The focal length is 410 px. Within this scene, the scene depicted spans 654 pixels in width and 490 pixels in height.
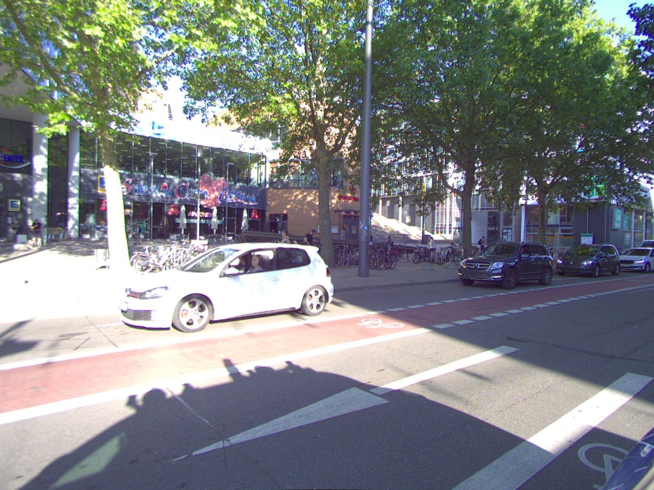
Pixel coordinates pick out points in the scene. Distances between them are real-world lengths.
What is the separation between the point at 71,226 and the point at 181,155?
57.1 feet

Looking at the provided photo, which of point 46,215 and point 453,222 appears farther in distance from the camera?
point 453,222

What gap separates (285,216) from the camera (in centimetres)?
4895

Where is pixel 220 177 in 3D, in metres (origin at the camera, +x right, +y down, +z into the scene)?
(-11.35, -6.88, 43.07)

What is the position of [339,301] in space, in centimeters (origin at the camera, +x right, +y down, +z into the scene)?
(31, 135, 1007)

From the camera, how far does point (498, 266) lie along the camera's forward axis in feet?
44.8

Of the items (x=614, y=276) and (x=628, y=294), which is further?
(x=614, y=276)

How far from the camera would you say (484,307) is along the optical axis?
9.39 metres

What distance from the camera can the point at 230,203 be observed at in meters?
43.9

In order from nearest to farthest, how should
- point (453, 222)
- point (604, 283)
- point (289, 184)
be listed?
point (604, 283), point (289, 184), point (453, 222)

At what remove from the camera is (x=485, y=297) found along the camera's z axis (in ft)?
36.6

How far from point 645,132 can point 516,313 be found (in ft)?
85.8

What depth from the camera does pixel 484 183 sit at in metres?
34.7

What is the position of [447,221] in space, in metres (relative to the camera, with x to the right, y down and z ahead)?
(20.98, -3.93, 70.46)

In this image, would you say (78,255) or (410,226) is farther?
(410,226)

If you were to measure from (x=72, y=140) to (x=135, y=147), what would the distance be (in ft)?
34.3

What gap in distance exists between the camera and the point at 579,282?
51.2 feet

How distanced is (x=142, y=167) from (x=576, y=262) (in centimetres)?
3721

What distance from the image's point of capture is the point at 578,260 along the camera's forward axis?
65.6 ft

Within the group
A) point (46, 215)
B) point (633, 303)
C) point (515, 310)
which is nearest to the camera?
point (515, 310)

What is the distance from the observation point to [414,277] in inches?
610

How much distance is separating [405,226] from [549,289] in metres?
60.5

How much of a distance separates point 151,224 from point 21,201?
1075cm
